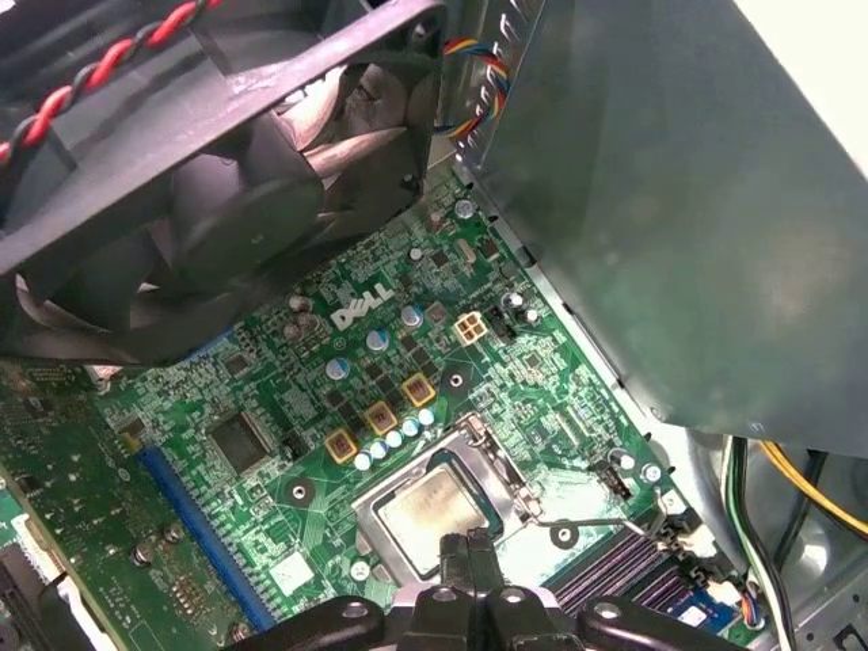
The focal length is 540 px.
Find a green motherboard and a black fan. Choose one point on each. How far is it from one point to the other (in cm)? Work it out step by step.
Green motherboard: pixel (423, 339), depth ≈ 21.8 cm
Black fan: pixel (209, 236), depth ≈ 10.7 cm
Offset in the image plane ≈ 4.6 cm
Depth offset = 21.8 - 10.7 = 11.1 cm
Distance = √(offset in the image plane² + depth offset²) = √(4.6² + 11.1²) = 12.0 cm
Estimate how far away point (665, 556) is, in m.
0.213
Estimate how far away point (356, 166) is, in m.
0.147
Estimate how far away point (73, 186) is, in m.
0.074
